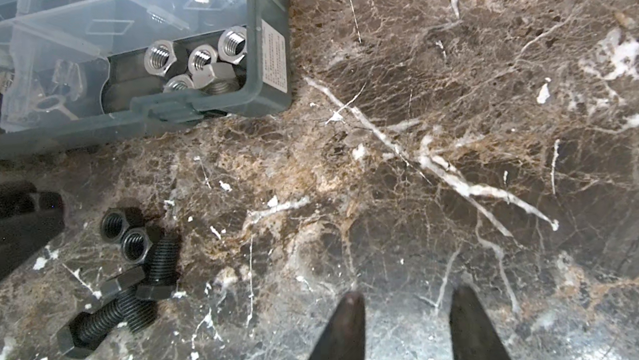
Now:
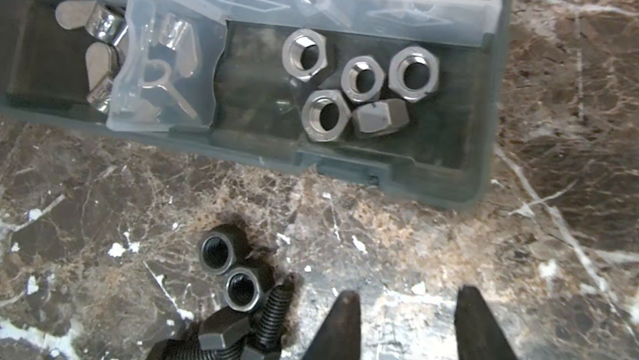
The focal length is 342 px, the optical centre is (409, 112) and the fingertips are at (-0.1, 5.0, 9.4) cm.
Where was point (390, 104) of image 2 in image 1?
[214, 65]
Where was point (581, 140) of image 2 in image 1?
[363, 55]
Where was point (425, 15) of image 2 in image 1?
out of view
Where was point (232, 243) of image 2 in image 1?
[125, 213]
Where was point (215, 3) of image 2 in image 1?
[88, 39]
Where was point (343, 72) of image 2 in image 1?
[189, 61]
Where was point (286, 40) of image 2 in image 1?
[147, 52]
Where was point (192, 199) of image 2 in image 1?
[97, 199]
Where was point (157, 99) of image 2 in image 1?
[51, 117]
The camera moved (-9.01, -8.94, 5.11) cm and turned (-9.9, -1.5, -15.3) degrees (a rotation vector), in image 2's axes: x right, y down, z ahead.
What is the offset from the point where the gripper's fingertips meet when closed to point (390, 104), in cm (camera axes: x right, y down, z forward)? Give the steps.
Match in image 1: (214, 65)
Lens distortion: small
Corrected for the turn = (214, 65) rotated by (9.9, 1.5, 15.3) degrees = (244, -47)
Disparity in y = -47 - 104 = -151 px
Pixels from centre = -47 - 112 = -159 px
Depth = (focal length * move down - pixels from centre * move ahead) / disparity = (342 * (-8.94) - (-159) * 5.11) / (-151) = (-3057.48 - (-812.49)) / (-151) = -2244.99 / (-151) = 14.9 cm
Right of the camera = (x - centre x) * depth / focal length = (390 - 409) * 14.9 / 342 = -0.8 cm
Down from the camera = (y - centre y) * depth / focal length = (104 - 112) * 14.9 / 342 = -0.3 cm
From the fingertips = (right, down, depth) - fingertips = (-0.8, -0.3, 14.9) - (-0.1, 5.0, 9.4) = (-0.7, -5.3, 5.5) cm
Would closing now pinch that exact spot? no
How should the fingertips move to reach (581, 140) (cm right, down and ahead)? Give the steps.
Match in image 1: (363, 55)
Lens distortion: small
Corrected for the turn = (363, 55) rotated by (9.9, 1.5, 15.3) degrees = (396, -17)
Disparity in x = 396 - 581 = -185 px
Pixels from centre = 396 - 409 = -13 px
Depth = (focal length * move right - pixels from centre * move ahead) / disparity = (342 * (-9.01) - (-13) * 5.11) / (-185) = (-3081.42 - (-66.43)) / (-185) = -3014.99 / (-185) = 16.3 cm
Right of the camera = (x - centre x) * depth / focal length = (581 - 409) * 16.3 / 342 = 8.2 cm
Down from the camera = (y - centre y) * depth / focal length = (140 - 112) * 16.3 / 342 = 1.3 cm
From the fingertips = (right, down, depth) - fingertips = (8.2, 1.3, 16.3) - (-0.1, 5.0, 9.4) = (8.3, -3.7, 6.9) cm
Would closing now pinch that exact spot? no
